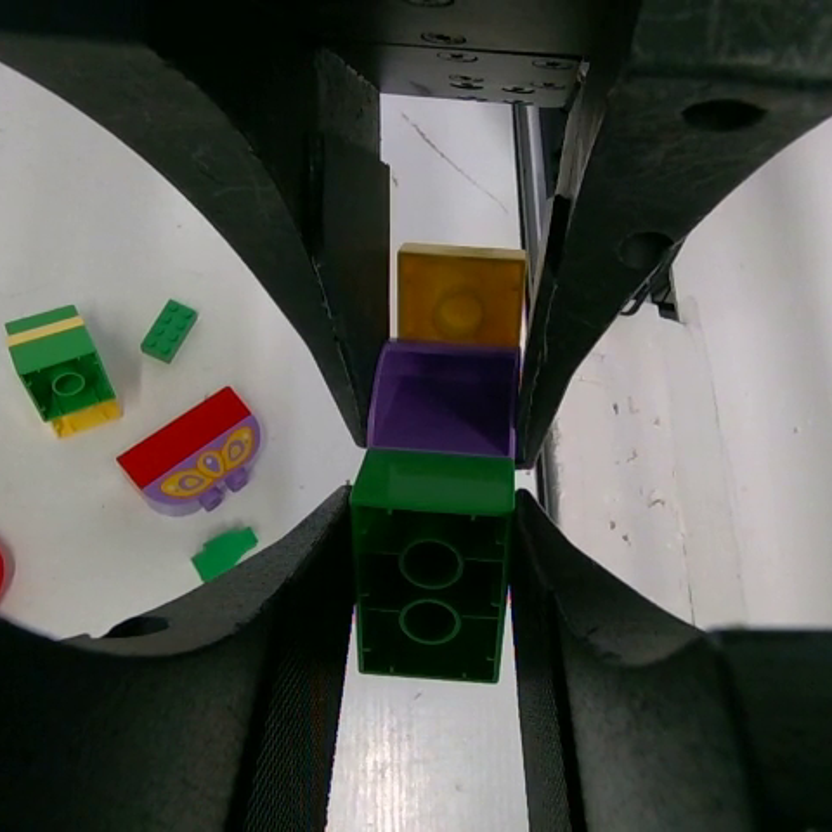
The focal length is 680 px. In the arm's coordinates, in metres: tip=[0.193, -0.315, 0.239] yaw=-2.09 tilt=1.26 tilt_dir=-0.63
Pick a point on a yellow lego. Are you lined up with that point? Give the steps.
Yellow lego: pixel (460, 295)
Going straight down, the gripper lands at: (433, 500)
Offset right in the image ≈ 0.006 m
Offset up in the image ≈ 0.053 m
Image right, in the arm's axes = (cos(yaw), sin(yaw)) = (cos(-2.09), sin(-2.09)) = (-0.496, -0.868)
Image up, in the arm's axes = (-sin(yaw), cos(yaw)) = (0.868, -0.496)
Move = offset right * image right + offset up * image up = 0.006 * (-0.496, -0.868) + 0.053 * (0.868, -0.496) = (0.043, -0.031) m
New position = tip + move = (0.193, -0.315) + (0.043, -0.031) = (0.236, -0.346) m
Length of the move = sqrt(0.043^2 + (-0.031)^2) = 0.053 m
Lined up (within 0.02 m)? 0.053 >= 0.02, so no
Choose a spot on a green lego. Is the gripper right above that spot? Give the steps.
Green lego: pixel (169, 333)
Going straight down, the gripper lands at: (433, 500)
Offset right in the image ≈ -0.091 m
Offset up in the image ≈ 0.135 m
Image right, in the arm's axes = (cos(yaw), sin(yaw)) = (cos(-2.09), sin(-2.09)) = (-0.496, -0.868)
Image up, in the arm's axes = (-sin(yaw), cos(yaw)) = (0.868, -0.496)
Move = offset right * image right + offset up * image up = -0.091 * (-0.496, -0.868) + 0.135 * (0.868, -0.496) = (0.162, 0.012) m
New position = tip + move = (0.193, -0.315) + (0.162, 0.012) = (0.355, -0.303) m
Length of the move = sqrt(0.162^2 + 0.012^2) = 0.162 m
Lined up (within 0.02 m)? 0.162 >= 0.02, so no
